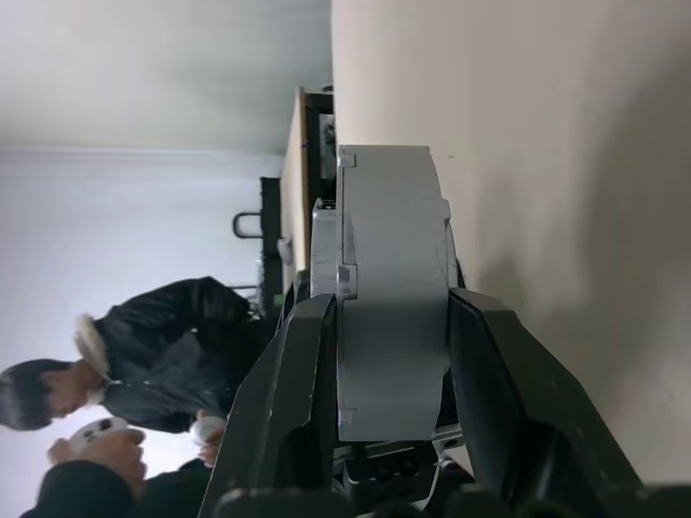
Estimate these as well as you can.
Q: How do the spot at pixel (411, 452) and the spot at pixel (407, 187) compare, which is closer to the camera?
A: the spot at pixel (407, 187)
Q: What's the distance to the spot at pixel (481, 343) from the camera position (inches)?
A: about 3.0 inches
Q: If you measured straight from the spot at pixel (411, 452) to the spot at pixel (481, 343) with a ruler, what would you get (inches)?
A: about 4.1 inches
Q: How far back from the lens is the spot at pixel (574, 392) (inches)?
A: about 2.6 inches
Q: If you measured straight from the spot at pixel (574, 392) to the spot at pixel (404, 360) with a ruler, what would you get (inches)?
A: about 1.6 inches
